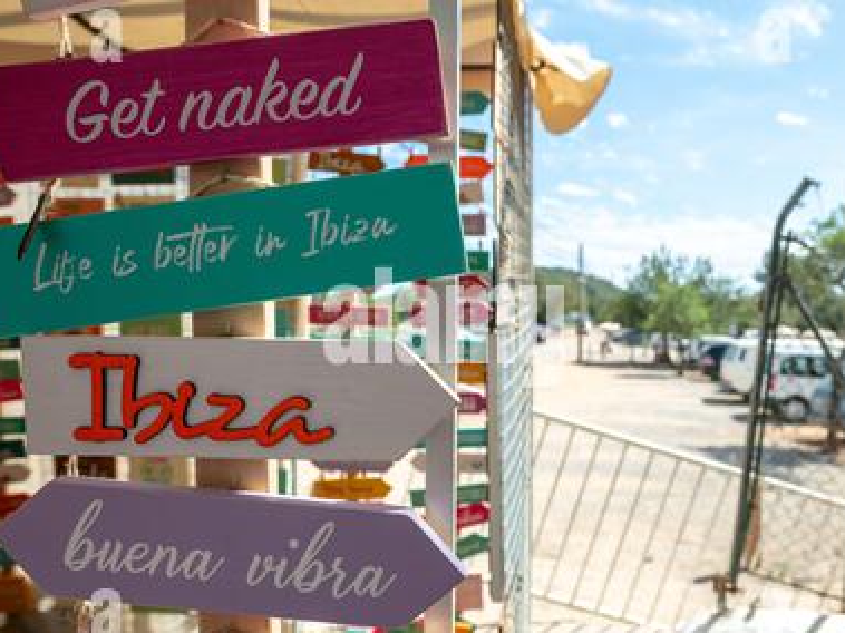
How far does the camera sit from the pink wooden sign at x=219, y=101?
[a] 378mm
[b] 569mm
b
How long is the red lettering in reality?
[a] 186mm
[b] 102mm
a
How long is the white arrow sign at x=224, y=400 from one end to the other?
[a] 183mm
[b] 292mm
b
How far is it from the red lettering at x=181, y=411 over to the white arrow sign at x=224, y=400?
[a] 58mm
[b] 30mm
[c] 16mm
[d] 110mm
b
